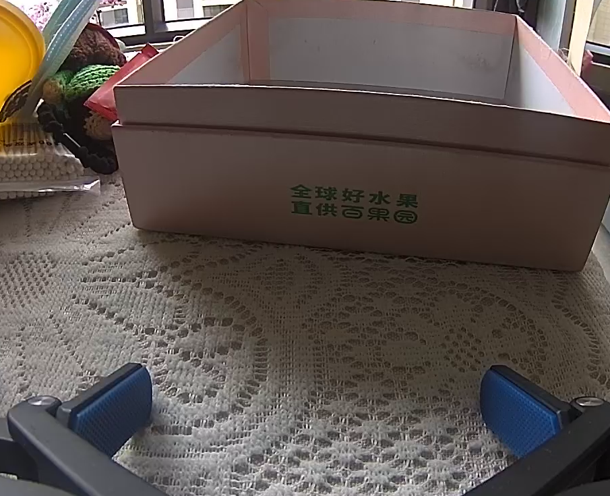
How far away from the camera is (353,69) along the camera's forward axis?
34.7 cm

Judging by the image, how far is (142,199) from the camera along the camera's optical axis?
0.200 m

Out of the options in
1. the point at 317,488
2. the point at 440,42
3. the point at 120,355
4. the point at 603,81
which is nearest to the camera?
the point at 317,488

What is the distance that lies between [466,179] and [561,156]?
0.117ft

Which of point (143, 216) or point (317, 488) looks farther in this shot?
point (143, 216)

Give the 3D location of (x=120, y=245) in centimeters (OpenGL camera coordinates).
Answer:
(-7.8, 0.1, -20.3)

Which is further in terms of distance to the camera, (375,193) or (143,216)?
(143,216)

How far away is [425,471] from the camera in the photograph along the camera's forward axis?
12.4 centimetres

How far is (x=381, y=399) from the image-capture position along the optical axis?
5.74 inches

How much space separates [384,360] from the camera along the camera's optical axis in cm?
15.8

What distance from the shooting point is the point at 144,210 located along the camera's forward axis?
204mm

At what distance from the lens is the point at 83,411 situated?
0.294ft

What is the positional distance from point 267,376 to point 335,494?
0.045m

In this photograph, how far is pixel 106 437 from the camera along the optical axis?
3.84 inches

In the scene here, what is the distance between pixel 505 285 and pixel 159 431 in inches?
5.29

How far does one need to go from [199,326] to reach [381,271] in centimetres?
7.1

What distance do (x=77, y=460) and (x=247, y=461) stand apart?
7.0 cm

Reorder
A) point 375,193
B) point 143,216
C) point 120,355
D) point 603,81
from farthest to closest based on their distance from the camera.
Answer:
1. point 603,81
2. point 143,216
3. point 375,193
4. point 120,355

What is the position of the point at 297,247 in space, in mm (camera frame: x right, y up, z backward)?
(-3, 0, -201)

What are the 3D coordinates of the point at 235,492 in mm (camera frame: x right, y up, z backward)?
(-19, -64, -121)

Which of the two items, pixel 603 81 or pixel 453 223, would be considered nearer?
pixel 453 223

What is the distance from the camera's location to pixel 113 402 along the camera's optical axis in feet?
0.336

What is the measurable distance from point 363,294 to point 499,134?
7.4cm
